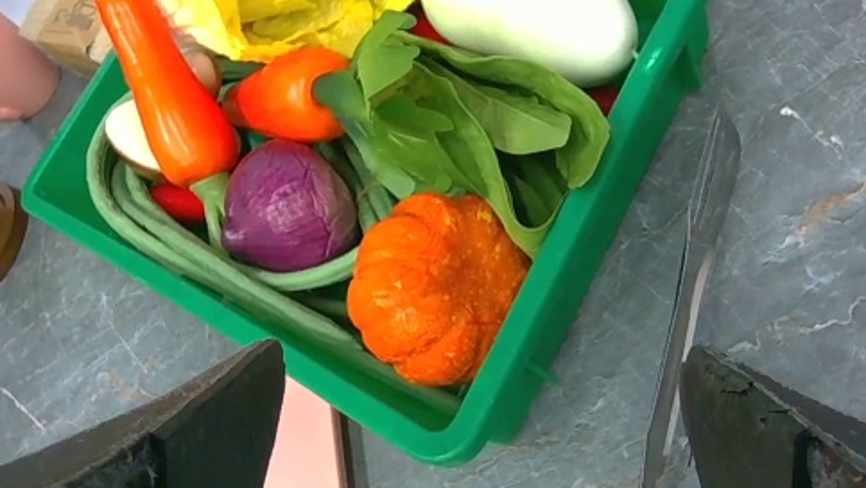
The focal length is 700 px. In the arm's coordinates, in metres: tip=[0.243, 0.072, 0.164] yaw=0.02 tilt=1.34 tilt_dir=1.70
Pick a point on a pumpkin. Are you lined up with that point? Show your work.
Pumpkin: pixel (441, 270)
Spot straight below the gripper: (653, 469)
Gap right in the image: about -0.056 m
Gap up in the image: about 0.067 m
Image right, in the arm's axes = (cos(yaw), sin(yaw)) = (cos(0.02), sin(0.02)) = (1.000, 0.020)
Image up, in the arm's axes = (-sin(yaw), cos(yaw)) = (-0.020, 1.000)
Move = gap right * image right + gap up * image up = -0.056 * (1.000, 0.020) + 0.067 * (-0.020, 1.000) = (-0.057, 0.066) m
Target = tip + move = (0.243, 0.072) + (-0.057, 0.066) = (0.186, 0.138) m
Distance to move = sqrt((-0.057)^2 + 0.066^2) = 0.087 m
Lined up (within 0.02 m)? 0.087 >= 0.02, so no
